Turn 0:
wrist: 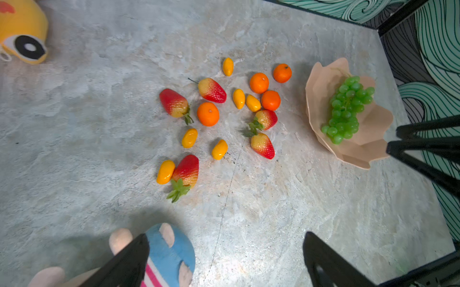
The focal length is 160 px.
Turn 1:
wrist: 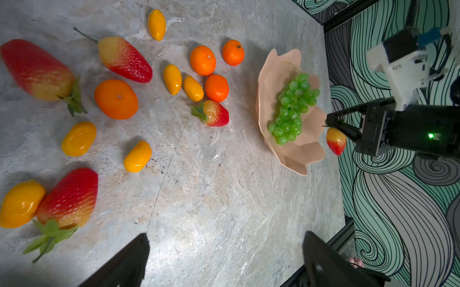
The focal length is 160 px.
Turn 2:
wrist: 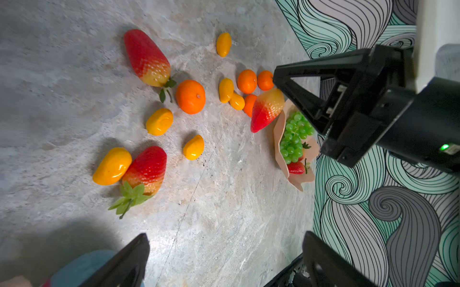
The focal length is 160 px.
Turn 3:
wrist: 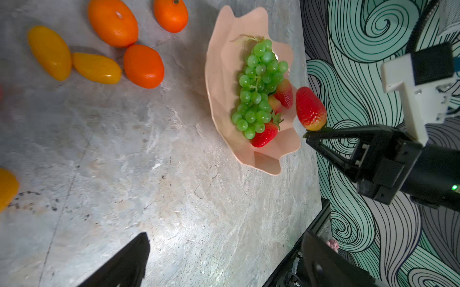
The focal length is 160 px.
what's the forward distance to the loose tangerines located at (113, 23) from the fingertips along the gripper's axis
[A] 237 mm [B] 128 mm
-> B
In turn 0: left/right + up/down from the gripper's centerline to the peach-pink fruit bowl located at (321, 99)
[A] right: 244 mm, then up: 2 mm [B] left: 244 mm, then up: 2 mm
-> A
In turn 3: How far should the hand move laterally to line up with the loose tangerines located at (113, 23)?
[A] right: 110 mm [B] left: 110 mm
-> B
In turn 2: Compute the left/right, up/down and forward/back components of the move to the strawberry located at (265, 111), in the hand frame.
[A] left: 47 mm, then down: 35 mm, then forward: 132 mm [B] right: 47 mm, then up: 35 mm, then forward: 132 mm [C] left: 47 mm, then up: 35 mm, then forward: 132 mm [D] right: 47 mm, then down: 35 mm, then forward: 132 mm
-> B
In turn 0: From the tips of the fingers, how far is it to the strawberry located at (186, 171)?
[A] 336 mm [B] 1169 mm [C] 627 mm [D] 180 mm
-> D
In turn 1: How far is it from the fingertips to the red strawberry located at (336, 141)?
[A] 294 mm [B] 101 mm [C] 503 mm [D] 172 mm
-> A
